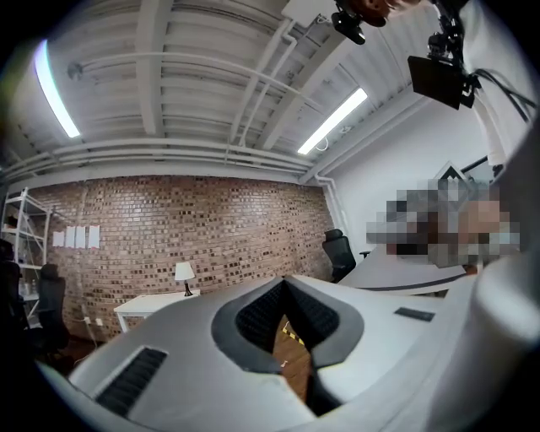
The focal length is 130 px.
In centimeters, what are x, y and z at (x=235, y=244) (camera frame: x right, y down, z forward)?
(-56.4, 42.8, 169.0)

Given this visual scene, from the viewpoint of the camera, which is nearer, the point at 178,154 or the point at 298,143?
the point at 178,154

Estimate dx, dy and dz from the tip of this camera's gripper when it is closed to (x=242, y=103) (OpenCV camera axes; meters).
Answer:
(-0.380, -1.260, 1.000)

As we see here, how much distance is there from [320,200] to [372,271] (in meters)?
2.314

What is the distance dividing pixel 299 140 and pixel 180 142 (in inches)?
75.79

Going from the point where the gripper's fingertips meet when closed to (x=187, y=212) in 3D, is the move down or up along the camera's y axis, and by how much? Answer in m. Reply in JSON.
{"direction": "up", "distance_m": 0.070}

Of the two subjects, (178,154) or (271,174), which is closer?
(178,154)

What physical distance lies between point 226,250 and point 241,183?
1083 mm

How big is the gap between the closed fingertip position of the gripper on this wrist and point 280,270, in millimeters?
1970

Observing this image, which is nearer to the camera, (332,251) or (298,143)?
(332,251)

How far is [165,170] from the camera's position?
1444mm

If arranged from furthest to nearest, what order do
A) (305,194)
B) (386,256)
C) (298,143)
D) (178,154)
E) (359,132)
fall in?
1. (305,194)
2. (298,143)
3. (359,132)
4. (178,154)
5. (386,256)

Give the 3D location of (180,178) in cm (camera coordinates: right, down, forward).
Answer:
(-138.4, -50.4, 153.8)

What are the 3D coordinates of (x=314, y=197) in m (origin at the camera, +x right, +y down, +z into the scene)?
(0.873, -0.382, 2.867)

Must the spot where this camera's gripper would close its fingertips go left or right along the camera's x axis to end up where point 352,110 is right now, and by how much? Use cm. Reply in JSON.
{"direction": "right", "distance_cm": 82.0}

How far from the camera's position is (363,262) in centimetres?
102.1

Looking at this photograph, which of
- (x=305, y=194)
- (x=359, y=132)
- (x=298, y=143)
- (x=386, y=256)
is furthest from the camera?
(x=305, y=194)

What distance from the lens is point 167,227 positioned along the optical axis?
51.05 inches

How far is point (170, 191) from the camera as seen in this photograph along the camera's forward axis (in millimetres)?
1431

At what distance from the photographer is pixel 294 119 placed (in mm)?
1706

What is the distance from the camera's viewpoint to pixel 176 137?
1.449 meters

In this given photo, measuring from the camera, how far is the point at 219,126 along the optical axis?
1563 mm

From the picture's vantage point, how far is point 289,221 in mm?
2286

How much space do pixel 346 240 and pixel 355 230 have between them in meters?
0.670

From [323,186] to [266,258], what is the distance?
2.338m

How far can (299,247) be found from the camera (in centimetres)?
220.3

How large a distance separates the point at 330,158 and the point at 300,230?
4.751ft
